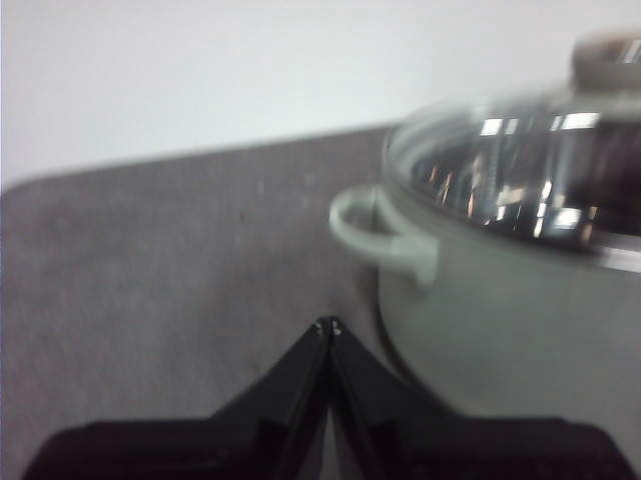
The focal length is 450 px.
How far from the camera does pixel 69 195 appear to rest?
2.007ft

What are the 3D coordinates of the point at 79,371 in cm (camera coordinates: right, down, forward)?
(-17.6, 9.3, 32.4)

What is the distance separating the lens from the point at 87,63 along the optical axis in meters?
0.64

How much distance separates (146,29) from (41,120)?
8.27 inches

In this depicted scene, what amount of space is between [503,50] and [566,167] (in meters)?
0.53

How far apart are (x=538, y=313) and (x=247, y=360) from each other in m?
0.20

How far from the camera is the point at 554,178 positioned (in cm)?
34.2

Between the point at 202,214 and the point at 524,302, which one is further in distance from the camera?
the point at 202,214

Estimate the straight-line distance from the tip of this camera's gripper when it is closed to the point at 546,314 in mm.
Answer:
96

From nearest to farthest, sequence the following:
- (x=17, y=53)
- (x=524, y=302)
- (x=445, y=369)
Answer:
(x=524, y=302) < (x=445, y=369) < (x=17, y=53)

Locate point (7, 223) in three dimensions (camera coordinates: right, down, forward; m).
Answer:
(-0.386, -0.021, 0.550)

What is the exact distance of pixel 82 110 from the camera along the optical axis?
679mm

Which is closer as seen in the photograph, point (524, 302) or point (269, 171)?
point (524, 302)

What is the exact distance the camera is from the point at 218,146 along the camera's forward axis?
2.431 ft

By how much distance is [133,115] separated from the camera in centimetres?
69.9

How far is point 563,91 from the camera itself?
0.24 m

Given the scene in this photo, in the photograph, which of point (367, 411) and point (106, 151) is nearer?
point (367, 411)

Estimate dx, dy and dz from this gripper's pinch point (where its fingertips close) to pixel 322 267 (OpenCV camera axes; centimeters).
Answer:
(-0.5, -0.3, 27.7)

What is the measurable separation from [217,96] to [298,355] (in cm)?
67.8

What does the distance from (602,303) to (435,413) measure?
117 millimetres

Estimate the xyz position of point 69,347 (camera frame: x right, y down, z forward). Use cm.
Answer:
(-19.6, 8.1, 34.7)

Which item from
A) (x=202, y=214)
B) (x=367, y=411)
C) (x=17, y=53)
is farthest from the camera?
(x=17, y=53)

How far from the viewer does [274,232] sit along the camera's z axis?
475 mm

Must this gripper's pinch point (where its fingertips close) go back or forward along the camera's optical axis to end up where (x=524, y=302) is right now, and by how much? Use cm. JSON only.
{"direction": "forward", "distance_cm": 4.8}

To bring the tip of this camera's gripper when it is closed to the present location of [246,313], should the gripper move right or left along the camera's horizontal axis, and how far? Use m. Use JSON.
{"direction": "left", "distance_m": 0.065}

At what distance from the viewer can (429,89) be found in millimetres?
784

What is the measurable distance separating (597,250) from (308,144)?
1.922 feet
